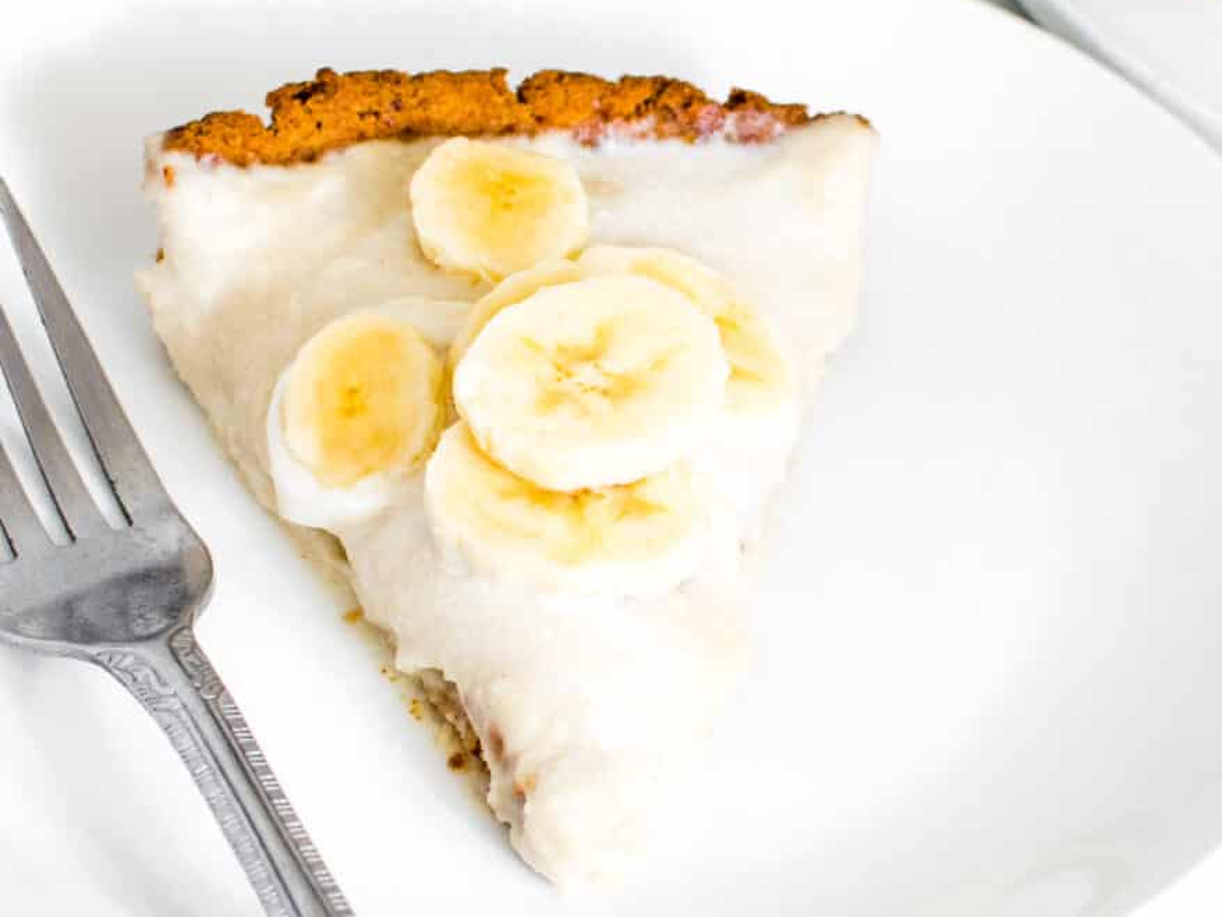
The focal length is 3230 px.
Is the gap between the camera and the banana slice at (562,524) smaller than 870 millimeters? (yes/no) Yes
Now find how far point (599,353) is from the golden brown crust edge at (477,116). Roughly 5.6 centimeters.
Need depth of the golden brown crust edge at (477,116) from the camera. Looks like 41.8 centimeters.
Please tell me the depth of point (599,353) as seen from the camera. Estimated at 37.4 centimeters.
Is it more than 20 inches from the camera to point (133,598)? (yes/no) No
